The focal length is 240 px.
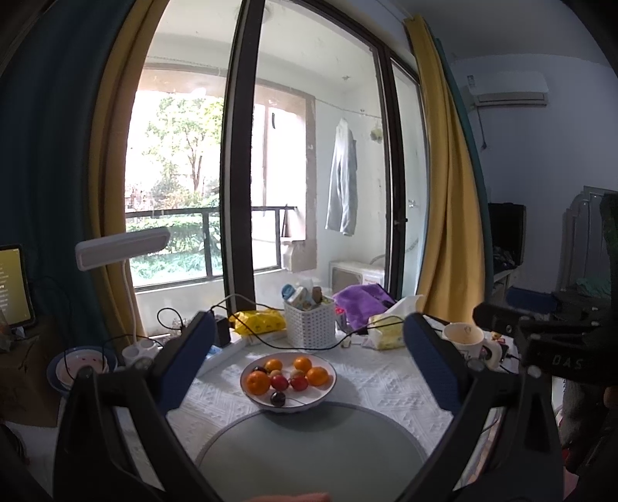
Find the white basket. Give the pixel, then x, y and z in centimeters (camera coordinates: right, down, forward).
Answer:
[310,328], at (0.9, 17.6, 50.7)

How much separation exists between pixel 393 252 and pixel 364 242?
0.16m

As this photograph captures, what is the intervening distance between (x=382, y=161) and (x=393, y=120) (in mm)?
239

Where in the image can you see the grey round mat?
(309, 455)

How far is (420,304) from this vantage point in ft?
3.64

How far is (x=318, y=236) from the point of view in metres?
0.94

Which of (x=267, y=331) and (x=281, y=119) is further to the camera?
(x=281, y=119)

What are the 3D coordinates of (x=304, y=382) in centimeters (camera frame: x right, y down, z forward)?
(-0.3, 24.1, 37.9)

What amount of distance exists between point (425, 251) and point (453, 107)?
32.89 inches

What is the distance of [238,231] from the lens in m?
0.61

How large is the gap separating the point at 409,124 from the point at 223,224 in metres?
1.48

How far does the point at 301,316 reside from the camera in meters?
0.50

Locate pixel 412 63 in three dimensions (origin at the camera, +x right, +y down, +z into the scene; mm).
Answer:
(750, -1319, 1171)

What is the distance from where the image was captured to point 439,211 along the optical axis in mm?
1049

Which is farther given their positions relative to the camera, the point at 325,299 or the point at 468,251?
the point at 468,251

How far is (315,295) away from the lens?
54.8 cm

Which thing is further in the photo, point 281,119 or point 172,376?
point 281,119

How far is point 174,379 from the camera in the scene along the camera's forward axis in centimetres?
7.0

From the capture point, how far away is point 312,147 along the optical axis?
0.82 metres
